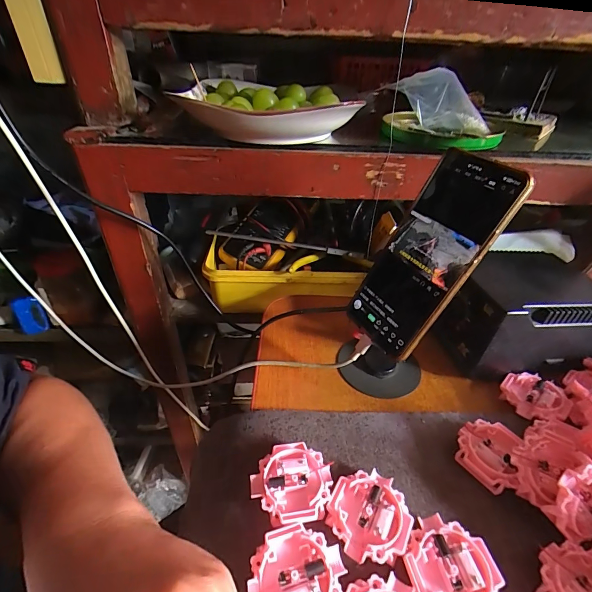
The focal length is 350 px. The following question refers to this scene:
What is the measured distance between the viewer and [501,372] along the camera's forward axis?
0.337m

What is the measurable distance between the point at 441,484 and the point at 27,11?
1.667 feet

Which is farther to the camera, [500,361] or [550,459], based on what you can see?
[500,361]

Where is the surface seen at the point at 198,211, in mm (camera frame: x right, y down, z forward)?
(-177, -153, 627)

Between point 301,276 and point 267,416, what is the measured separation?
0.717ft

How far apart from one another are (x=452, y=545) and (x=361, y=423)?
102mm

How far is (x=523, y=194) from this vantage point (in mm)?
236

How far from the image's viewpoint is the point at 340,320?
1.332 ft

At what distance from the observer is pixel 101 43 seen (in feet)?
0.996

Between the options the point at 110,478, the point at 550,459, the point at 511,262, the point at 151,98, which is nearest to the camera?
the point at 110,478

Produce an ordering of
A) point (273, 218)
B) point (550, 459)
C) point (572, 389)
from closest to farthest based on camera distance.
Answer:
point (550, 459) → point (572, 389) → point (273, 218)

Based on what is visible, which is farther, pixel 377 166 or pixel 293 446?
pixel 377 166

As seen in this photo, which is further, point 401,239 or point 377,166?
point 377,166

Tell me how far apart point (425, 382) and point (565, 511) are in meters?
0.140

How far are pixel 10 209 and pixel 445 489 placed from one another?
841 mm

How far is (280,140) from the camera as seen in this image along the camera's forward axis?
1.110 feet

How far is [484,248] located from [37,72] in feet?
1.384

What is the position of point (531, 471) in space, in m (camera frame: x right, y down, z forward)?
(0.165, 0.123, 0.243)

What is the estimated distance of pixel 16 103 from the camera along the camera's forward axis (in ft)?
1.329

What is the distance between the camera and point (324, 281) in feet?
1.561

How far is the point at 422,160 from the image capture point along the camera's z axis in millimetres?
361

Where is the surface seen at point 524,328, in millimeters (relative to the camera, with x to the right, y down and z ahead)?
(199, 28, 303)

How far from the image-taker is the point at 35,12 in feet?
0.959
